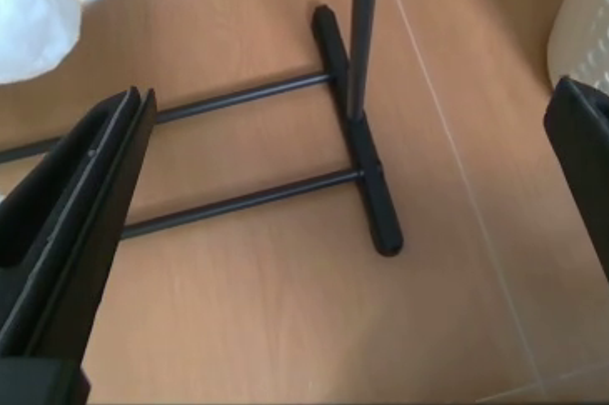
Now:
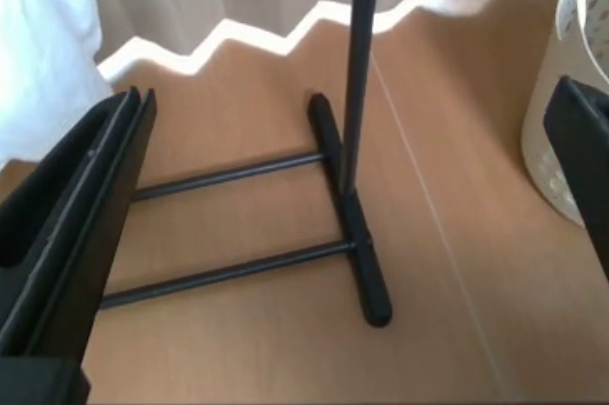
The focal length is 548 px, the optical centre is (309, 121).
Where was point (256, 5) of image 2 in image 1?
out of view
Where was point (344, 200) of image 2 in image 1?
[352, 126]
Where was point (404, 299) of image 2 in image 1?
[416, 228]
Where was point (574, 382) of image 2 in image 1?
[591, 310]
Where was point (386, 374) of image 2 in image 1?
[397, 304]
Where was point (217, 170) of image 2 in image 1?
[216, 95]
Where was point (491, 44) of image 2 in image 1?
out of view
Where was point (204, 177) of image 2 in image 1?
[201, 103]
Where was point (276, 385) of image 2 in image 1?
[284, 317]
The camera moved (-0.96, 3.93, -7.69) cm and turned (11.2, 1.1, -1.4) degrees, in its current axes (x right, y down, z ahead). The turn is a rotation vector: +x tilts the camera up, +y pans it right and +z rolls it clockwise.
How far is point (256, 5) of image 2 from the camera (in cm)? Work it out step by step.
Same point in image 1: out of view, so can't triangulate
Depth ≈ 100.8 cm
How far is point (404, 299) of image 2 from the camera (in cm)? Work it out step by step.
Same point in image 1: (416, 228)
Lens distortion: small
Corrected for the turn = (416, 228) rotated by (-11.2, -1.1, 1.4) degrees = (407, 347)
Disparity in y = 347 - 299 = 48 px
Pixels from centre = 347 - 121 = 226 px
Depth = (focal length · move down - pixels from centre · move ahead) / disparity = (548 · 3.93 - 226 · (-7.69)) / 48 = (2153.64 - (-1737.94)) / 48 = 3891.58 / 48 = 81.1 cm
